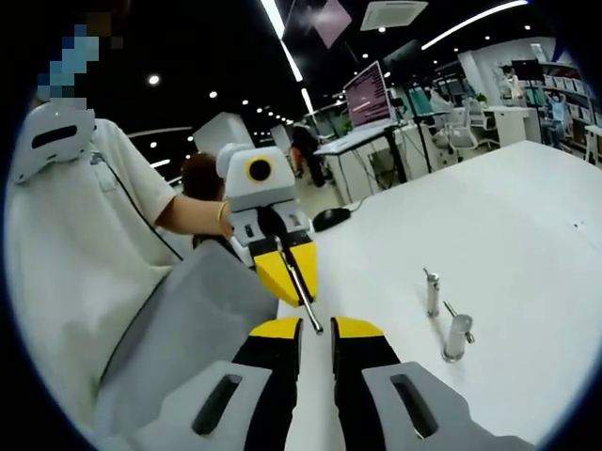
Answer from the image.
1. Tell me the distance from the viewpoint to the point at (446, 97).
The distance from the camera to the point at (446, 97) is 133.8 in.
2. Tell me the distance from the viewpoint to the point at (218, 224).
The distance from the camera to the point at (218, 224) is 11.4 in.
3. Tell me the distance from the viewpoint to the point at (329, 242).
The distance from the camera to the point at (329, 242) is 17.9 in.
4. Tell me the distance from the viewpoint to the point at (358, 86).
The distance from the camera to the point at (358, 86) is 26.0 in.
